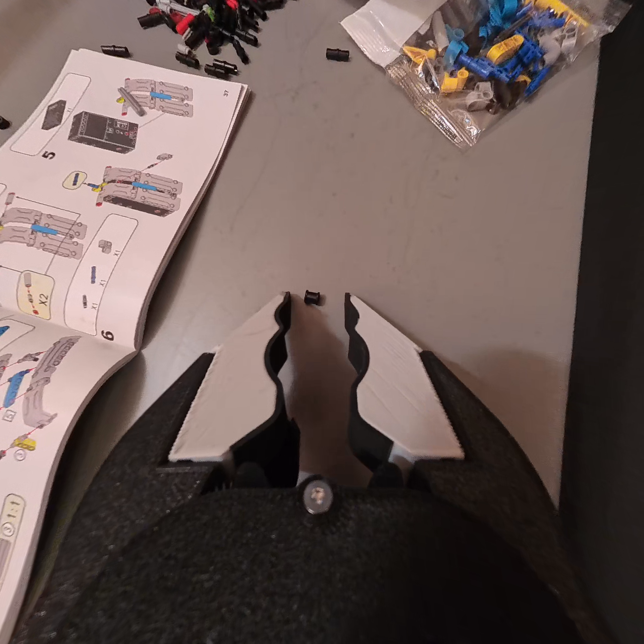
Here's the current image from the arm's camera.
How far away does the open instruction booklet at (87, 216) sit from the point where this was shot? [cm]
~15.2 cm.
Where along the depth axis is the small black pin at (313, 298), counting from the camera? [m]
~0.151 m.
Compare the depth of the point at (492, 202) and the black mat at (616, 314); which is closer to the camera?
The black mat at (616, 314).
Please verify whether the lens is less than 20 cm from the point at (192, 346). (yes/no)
Yes.
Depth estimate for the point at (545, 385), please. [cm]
~14.6 cm.
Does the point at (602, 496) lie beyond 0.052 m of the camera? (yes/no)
Yes.
